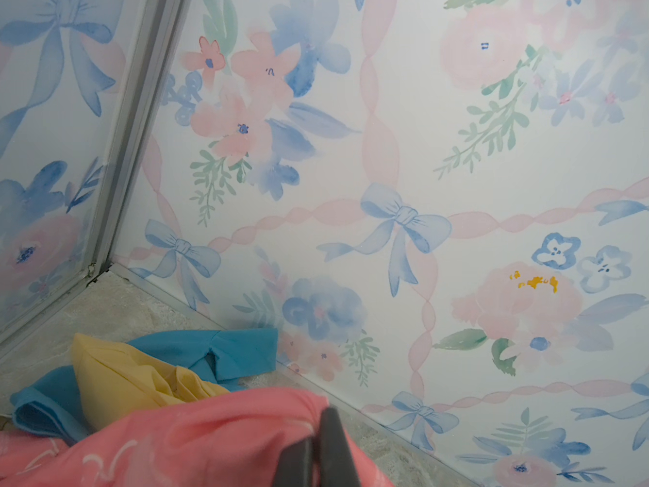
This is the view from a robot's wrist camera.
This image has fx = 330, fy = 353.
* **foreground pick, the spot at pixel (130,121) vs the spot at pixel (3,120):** The spot at pixel (3,120).
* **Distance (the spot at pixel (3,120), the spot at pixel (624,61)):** 66 centimeters.
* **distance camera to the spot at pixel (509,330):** 57 centimeters.
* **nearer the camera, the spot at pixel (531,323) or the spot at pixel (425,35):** The spot at pixel (425,35).
